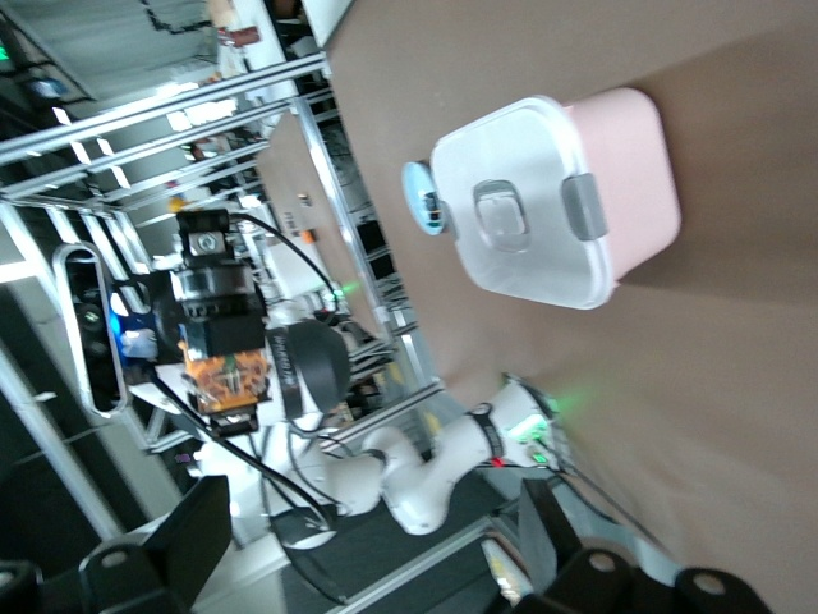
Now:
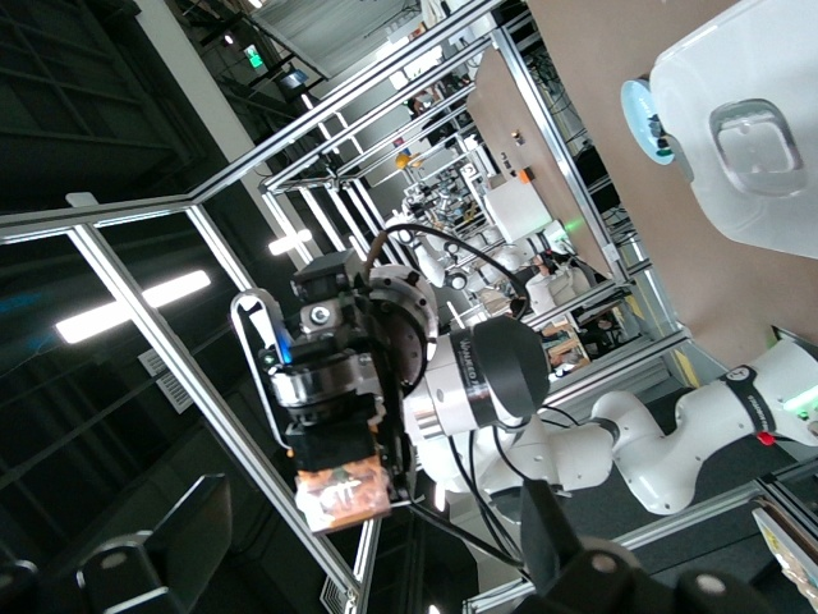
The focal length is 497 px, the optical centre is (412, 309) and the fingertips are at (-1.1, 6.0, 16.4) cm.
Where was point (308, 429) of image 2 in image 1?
[203, 319]
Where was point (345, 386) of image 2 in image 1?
[239, 289]
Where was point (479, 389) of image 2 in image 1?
[292, 380]
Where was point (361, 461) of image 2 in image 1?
[251, 353]
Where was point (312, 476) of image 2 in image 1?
[207, 362]
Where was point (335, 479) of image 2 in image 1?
[226, 367]
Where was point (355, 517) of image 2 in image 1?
[240, 402]
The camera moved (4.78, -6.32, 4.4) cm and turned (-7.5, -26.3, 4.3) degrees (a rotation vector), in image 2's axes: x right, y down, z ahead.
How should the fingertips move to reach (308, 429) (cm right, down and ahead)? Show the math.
In image 1: (203, 319)
Lens distortion: small
Without the rotation = (203, 319) rotated by (7.5, 26.3, -4.3) degrees = (441, 261)
Parallax in y = 261 − 429 = -168 px
Pixels from centre = 261 − 309 = -48 px
Depth = (focal length × move down − pixels from centre × move ahead) / parallax = (497 × (-6.32) − (-48) × 4.4) / (-168) = (-3141.04 − (-211.2)) / (-168) = -2929.84 / (-168) = 17.4 cm
Right of the camera = (x − centre x) × depth / focal length = (308 − 412) × 17.4 / 497 = -3.6 cm
Down from the camera = (y − centre y) × depth / focal length = (429 − 309) × 17.4 / 497 = 4.2 cm
From the fingertips = (right, down, depth) − fingertips = (-3.6, 4.2, 17.4) − (-1.1, 6.0, 16.4) = (-2.5, -1.8, 1.0) cm
Between the fingers? maybe
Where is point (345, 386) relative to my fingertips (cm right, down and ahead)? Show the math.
In image 1: (239, 289)
Lens distortion: small
Without the rotation = (239, 289) rotated by (7.5, 26.3, -4.3) degrees = (470, 229)
Parallax in y = 229 − 386 = -157 px
Pixels from centre = 229 − 309 = -80 px
Depth = (focal length × move down − pixels from centre × move ahead) / parallax = (497 × (-6.32) − (-80) × 4.4) / (-157) = (-3141.04 − (-352)) / (-157) = -2789.04 / (-157) = 17.8 cm
Right of the camera = (x − centre x) × depth / focal length = (345 − 412) × 17.8 / 497 = -2.4 cm
Down from the camera = (y − centre y) × depth / focal length = (386 − 309) × 17.8 / 497 = 2.8 cm
From the fingertips = (right, down, depth) − fingertips = (-2.4, 2.8, 17.8) − (-1.1, 6.0, 16.4) = (-1.3, -3.2, 1.4) cm
Between the fingers? no
